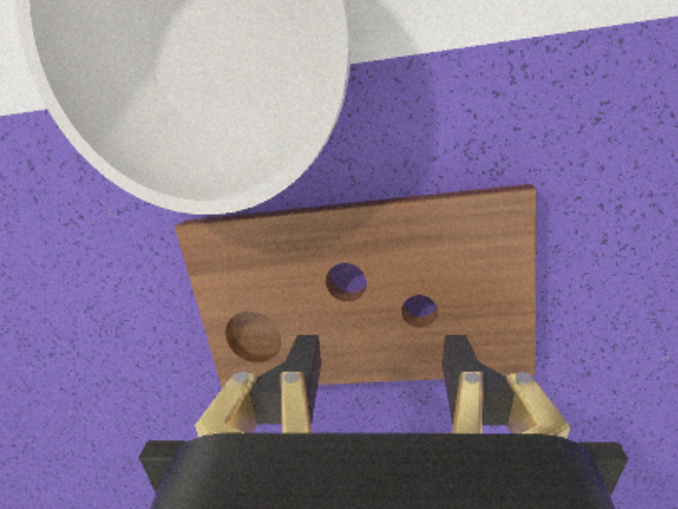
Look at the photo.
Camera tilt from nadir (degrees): 20
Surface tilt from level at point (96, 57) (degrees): 56
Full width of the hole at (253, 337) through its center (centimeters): 2.6
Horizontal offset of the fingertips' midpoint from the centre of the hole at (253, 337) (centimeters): 6.5
